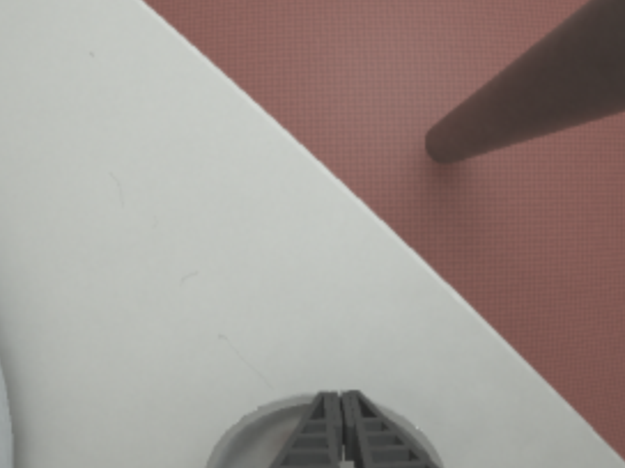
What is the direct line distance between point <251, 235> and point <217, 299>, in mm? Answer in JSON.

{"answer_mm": 28}

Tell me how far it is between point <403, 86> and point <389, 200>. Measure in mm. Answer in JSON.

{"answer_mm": 243}

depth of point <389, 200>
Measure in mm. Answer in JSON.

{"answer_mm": 997}

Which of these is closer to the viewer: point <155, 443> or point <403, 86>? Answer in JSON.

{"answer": "point <155, 443>"}

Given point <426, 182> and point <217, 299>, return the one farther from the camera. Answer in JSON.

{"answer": "point <426, 182>"}

